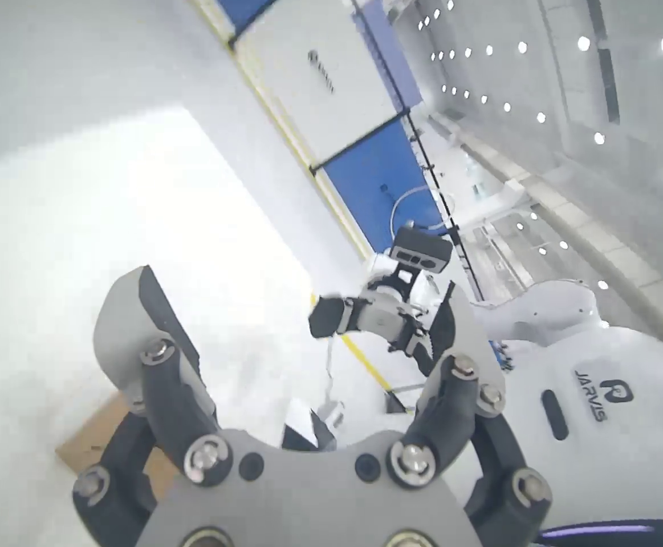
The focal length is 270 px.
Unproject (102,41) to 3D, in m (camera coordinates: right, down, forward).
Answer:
(-1.134, -1.160, 1.175)

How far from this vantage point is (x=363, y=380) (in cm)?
234.1

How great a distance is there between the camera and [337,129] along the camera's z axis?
283.2 cm

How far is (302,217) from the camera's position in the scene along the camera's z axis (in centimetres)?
247.8

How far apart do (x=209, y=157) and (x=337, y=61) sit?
2.53 meters

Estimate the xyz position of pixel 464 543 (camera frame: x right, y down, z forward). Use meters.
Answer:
(0.025, 0.050, 0.048)

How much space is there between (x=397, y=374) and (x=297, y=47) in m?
3.46

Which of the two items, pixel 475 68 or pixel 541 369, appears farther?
pixel 475 68

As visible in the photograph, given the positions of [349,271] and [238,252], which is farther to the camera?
[349,271]

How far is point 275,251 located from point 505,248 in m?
6.03

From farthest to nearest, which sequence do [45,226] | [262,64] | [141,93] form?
[262,64]
[141,93]
[45,226]

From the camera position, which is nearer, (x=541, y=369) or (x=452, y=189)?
(x=541, y=369)

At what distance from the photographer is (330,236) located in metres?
2.90

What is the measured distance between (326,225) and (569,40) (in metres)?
4.56

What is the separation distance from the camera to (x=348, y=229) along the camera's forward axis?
11.483 feet

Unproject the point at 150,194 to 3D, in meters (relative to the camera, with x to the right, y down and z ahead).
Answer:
(-0.308, -0.135, 0.437)

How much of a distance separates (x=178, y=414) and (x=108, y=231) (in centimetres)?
41.4

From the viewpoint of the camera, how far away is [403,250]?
1.069ft

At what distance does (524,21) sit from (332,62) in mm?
4074

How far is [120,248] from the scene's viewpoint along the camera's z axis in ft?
1.19

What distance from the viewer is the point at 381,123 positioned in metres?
2.74

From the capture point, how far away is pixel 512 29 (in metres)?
4.45

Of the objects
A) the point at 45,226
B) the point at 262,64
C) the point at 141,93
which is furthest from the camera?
the point at 262,64
